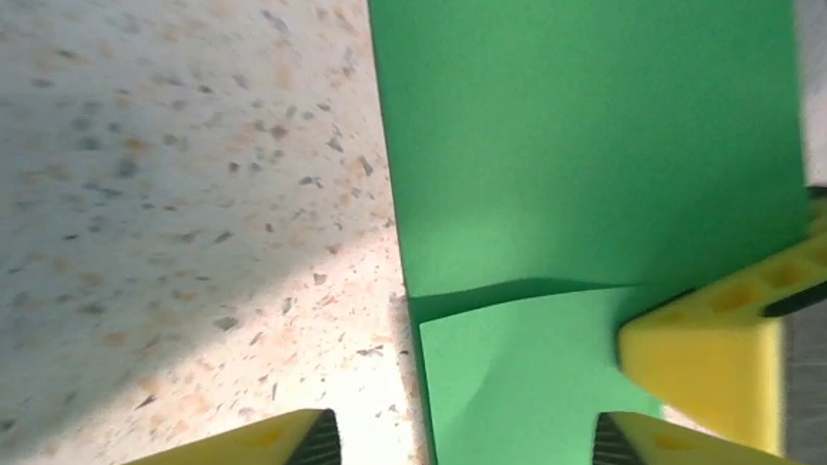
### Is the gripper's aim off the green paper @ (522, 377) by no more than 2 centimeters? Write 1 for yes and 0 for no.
0

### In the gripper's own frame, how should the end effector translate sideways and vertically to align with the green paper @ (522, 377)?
1.5 centimeters right and 2.9 centimeters down

